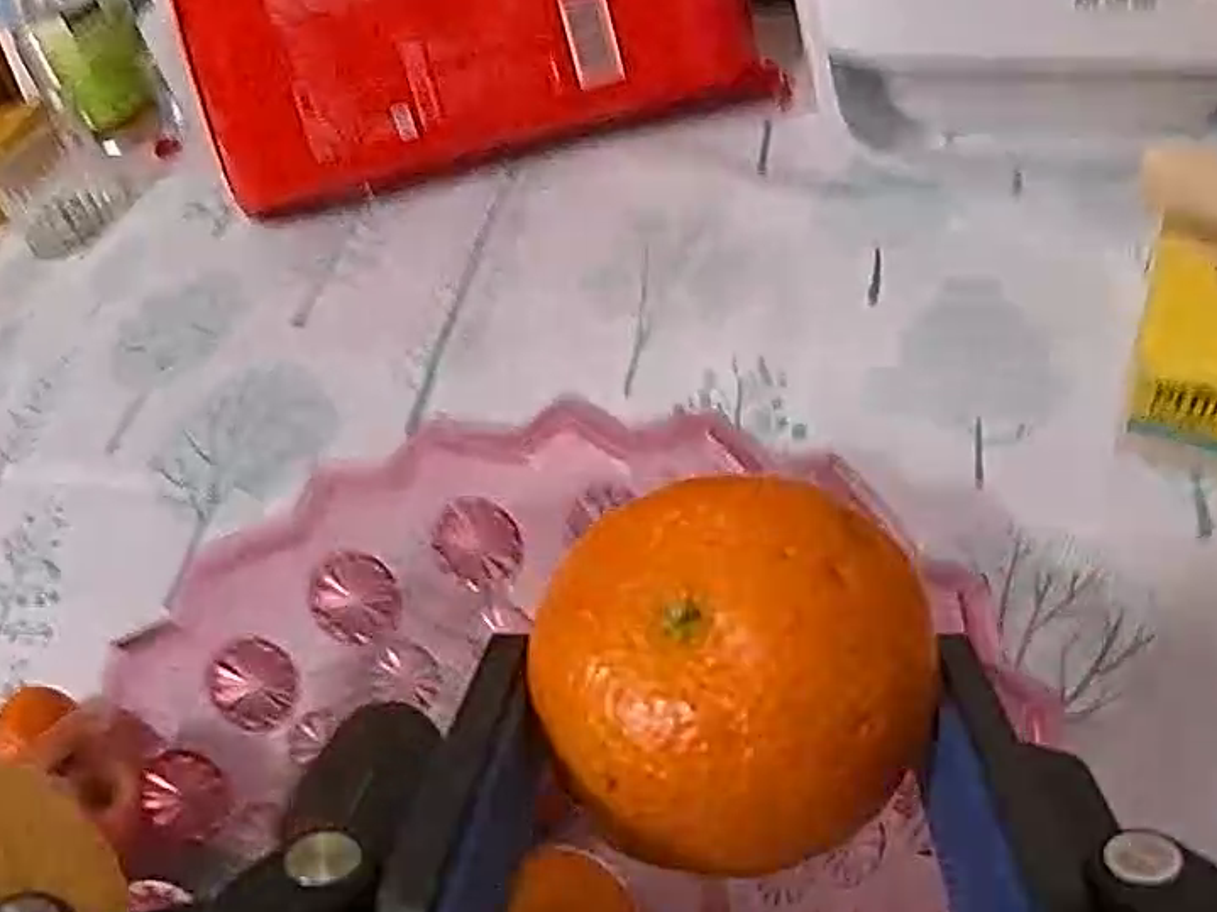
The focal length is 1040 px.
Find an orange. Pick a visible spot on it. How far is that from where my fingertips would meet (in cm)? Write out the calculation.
Where the fingertips would meet: pixel (736, 674), depth: about 12.9 cm
Orange: pixel (728, 648), depth: about 9.6 cm
Ahead = object depth - fingertip depth = 9.6 - 12.9 = -3.3 cm
Right of the fingertips: about -0.1 cm
Down from the fingertips: about -1.2 cm
Total distance = sqrt(ahead^2 + right^2 + down^2) = sqrt((-3.3)^2 + (-0.1)^2 + (-1.2)^2) = 3.5 cm
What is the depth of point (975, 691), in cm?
10.3
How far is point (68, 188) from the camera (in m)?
0.559
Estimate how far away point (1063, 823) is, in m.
0.082
